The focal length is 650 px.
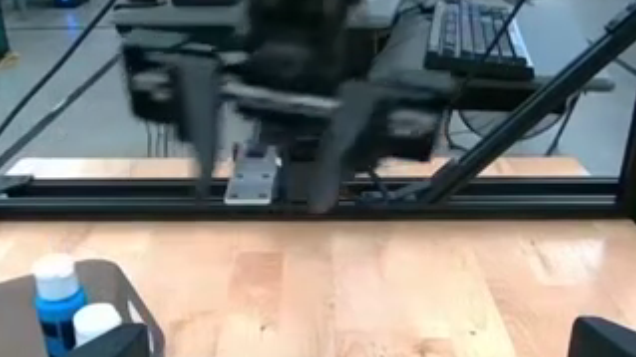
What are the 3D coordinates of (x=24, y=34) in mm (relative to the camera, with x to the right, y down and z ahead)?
(-2446, -1191, 5388)

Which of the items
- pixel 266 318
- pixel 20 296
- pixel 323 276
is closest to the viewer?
pixel 20 296

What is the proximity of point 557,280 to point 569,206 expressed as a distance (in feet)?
0.44

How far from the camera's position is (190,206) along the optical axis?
0.70m

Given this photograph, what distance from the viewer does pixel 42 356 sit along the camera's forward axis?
18.30 inches

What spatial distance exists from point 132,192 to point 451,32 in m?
0.60

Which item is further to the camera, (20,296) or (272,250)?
(272,250)

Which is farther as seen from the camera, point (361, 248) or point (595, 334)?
point (361, 248)

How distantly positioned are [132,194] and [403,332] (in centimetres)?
37.2

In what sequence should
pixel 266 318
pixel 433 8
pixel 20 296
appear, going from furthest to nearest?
pixel 433 8 > pixel 266 318 > pixel 20 296

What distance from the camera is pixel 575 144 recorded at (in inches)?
105.18

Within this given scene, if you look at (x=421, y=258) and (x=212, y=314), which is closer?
(x=212, y=314)

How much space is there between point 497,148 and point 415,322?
22.4 centimetres

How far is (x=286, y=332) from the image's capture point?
52.2 cm

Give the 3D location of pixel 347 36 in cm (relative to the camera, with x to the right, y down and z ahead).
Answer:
(1.6, -7.5, 35.4)

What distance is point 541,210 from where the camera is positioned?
0.70m

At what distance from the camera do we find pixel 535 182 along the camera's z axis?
74.0cm

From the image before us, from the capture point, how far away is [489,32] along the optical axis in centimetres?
107.4

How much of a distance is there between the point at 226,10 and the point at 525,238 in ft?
2.08

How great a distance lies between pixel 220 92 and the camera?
0.34m

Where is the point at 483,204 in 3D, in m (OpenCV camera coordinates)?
(0.176, 0.029, 0.698)

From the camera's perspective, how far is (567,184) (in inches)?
29.06

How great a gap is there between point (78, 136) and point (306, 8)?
10.747 feet
